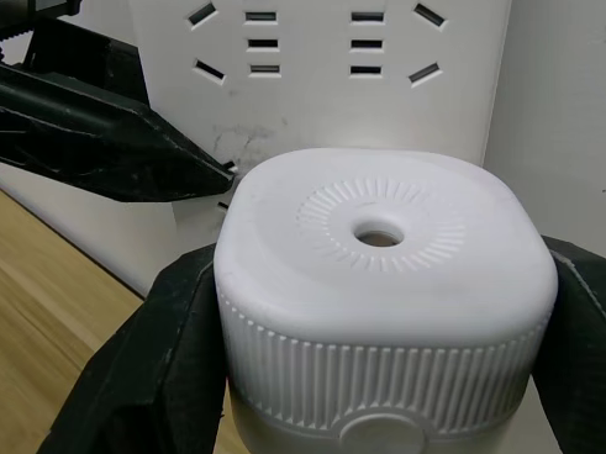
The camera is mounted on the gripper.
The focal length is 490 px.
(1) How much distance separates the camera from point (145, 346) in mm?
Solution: around 67 millimetres
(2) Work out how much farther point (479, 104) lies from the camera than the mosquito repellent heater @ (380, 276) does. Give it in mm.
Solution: around 28 millimetres
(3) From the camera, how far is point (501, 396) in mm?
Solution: around 73 millimetres
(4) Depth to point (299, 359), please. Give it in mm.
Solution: around 69 millimetres
